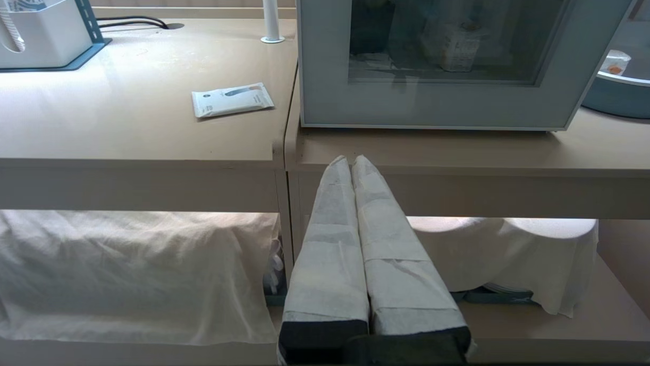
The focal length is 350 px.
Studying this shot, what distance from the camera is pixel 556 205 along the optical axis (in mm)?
503

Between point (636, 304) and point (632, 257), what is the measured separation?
0.111 meters

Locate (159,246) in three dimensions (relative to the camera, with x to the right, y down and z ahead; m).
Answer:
(-0.357, 0.136, 0.745)

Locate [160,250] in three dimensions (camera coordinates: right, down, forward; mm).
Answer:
(-355, 146, 744)

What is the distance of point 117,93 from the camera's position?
600 millimetres

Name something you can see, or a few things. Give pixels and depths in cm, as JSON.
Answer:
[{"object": "flat packet", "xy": [231, 98], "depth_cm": 57.4}]

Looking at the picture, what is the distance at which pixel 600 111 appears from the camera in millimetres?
574

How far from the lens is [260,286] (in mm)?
780

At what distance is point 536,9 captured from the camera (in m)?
0.403

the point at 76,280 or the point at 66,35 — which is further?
the point at 76,280

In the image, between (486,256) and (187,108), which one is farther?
(486,256)

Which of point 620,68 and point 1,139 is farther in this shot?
point 620,68

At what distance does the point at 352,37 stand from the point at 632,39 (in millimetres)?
765

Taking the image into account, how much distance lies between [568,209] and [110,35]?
101.9cm

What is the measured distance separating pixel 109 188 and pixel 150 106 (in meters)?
0.157

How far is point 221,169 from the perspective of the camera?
1.514 ft

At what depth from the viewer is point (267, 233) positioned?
29.79 inches

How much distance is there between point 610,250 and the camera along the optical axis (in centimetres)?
93.3
